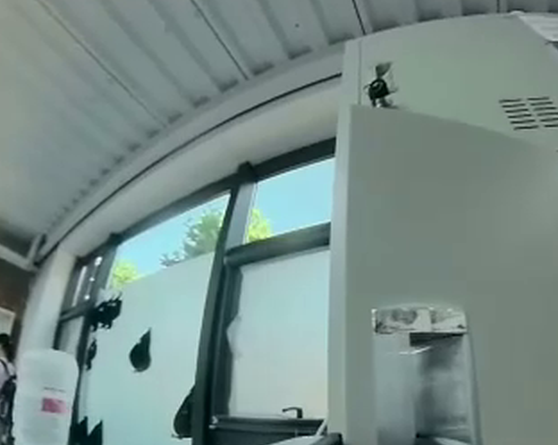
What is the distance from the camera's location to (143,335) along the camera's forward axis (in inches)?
66.40

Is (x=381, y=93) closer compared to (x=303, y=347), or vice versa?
(x=381, y=93)

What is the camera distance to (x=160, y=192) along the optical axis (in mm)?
2251

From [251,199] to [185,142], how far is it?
0.655m

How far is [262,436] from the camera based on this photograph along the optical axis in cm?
84.3

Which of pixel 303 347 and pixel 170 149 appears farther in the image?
pixel 170 149

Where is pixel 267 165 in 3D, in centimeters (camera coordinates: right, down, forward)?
(-8.1, -36.9, 186.7)

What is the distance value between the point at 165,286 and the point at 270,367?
1.074 m

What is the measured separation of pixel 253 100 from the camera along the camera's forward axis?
1680mm

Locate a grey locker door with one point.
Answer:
(524, 338)

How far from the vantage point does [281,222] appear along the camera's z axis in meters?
1.492

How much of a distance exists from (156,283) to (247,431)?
129.8cm

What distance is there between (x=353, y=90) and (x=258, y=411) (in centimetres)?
110.2

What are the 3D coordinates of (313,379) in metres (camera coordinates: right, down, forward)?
(0.098, 0.569, 0.884)

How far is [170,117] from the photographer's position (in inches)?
81.59

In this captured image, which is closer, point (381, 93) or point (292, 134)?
point (381, 93)

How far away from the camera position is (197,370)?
3.793ft

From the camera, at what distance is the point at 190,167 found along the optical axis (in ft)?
6.576
